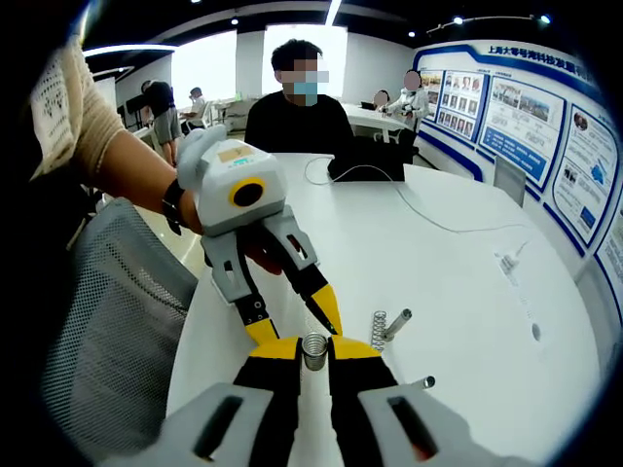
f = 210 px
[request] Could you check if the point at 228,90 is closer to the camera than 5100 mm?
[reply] yes
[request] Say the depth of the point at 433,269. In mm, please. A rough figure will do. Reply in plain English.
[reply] I'd estimate 304 mm.
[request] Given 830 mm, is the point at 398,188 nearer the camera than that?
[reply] yes
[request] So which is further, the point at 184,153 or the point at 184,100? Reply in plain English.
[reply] The point at 184,100 is further away.
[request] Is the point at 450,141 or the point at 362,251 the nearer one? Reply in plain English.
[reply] The point at 362,251 sits closer.
